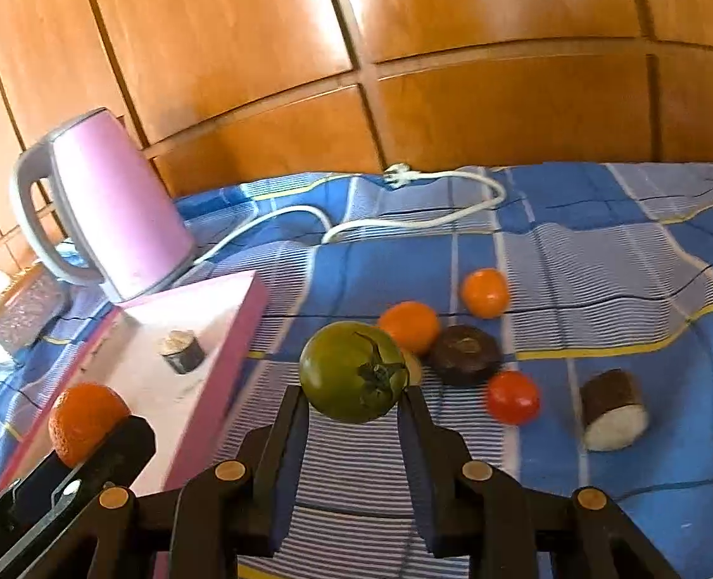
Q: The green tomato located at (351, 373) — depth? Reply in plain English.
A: It's about 0.109 m away.
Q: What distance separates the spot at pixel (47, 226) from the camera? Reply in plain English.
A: I'd say 0.736 m.
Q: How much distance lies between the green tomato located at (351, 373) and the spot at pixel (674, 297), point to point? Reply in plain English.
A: The distance is about 0.264 m.
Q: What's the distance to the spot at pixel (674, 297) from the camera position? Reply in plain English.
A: About 0.219 m from the camera.
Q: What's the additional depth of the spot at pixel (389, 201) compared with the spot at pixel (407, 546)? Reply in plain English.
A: by 0.301 m
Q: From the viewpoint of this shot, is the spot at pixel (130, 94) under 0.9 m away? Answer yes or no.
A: yes
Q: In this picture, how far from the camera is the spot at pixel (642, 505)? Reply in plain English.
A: About 0.121 m.
